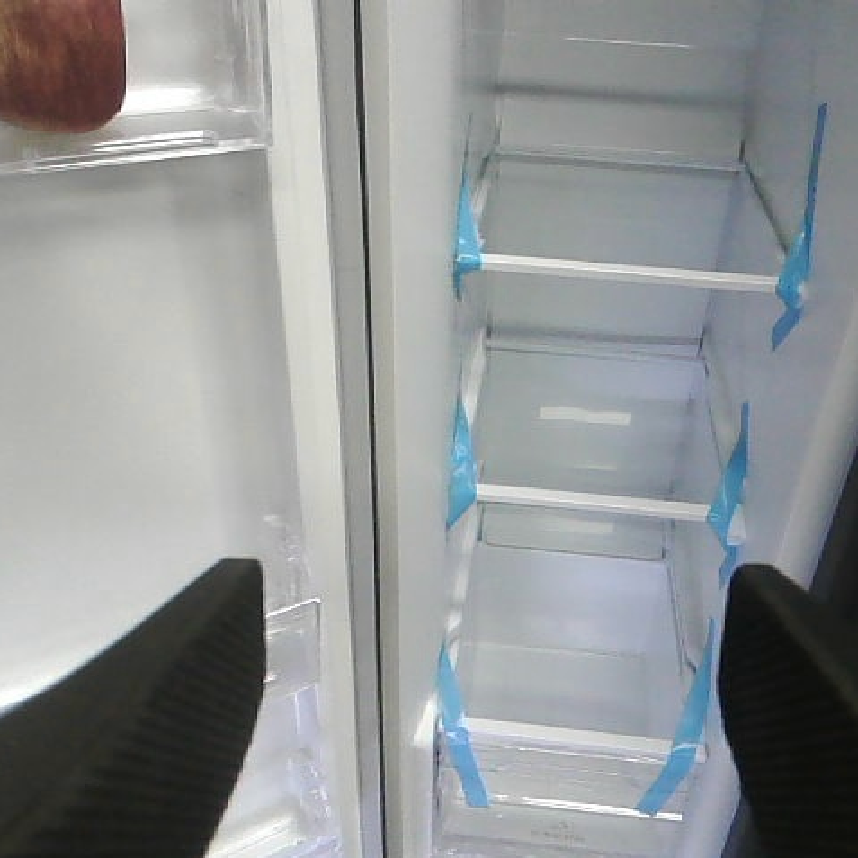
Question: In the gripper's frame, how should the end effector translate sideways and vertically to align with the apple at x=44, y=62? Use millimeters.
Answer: Move the gripper 176 millimeters left and 70 millimeters up.

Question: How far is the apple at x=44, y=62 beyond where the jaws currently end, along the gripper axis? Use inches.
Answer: Still 10.8 inches.

